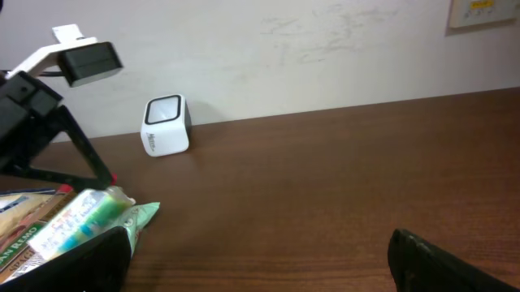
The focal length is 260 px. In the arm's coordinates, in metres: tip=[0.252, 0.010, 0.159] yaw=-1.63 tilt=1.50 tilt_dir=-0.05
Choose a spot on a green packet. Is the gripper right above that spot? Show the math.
Green packet: pixel (134, 218)
Going straight down, the gripper lands: below the image
Offset right in the image ≈ -0.176 m
Offset up in the image ≈ 0.172 m
Image right, in the arm's axes = (cos(yaw), sin(yaw)) = (cos(-1.63), sin(-1.63)) = (-0.059, -0.998)
Image up, in the arm's axes = (-sin(yaw), cos(yaw)) = (0.998, -0.059)
Move = offset right × image right + offset up × image up = -0.176 × (-0.059, -0.998) + 0.172 × (0.998, -0.059) = (0.182, 0.166) m
Target = tip + move = (0.252, 0.010) + (0.182, 0.166) = (0.434, 0.176) m
Distance to move = √(0.182² + 0.166²) = 0.246 m
Lined up (within 0.02 m)? 0.246 ≥ 0.02, so no
